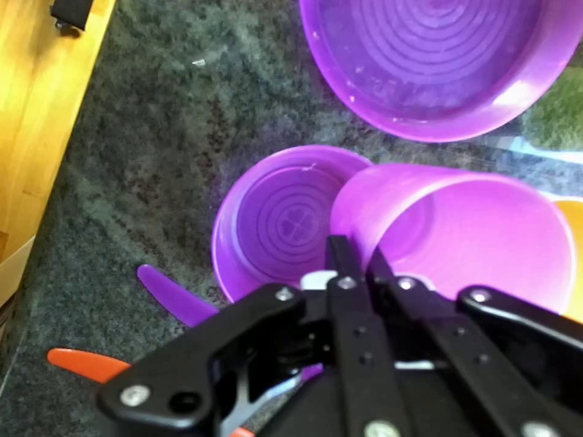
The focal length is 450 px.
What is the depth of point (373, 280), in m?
0.139
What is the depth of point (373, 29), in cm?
27.9
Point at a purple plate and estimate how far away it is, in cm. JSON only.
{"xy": [434, 48], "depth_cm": 28.7}
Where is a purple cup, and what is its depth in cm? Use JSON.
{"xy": [483, 237], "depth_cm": 18.9}
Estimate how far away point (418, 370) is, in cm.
9.6
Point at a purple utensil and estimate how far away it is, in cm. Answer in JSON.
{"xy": [177, 297], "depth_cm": 31.0}
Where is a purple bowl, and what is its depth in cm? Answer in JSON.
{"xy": [280, 227], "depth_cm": 30.6}
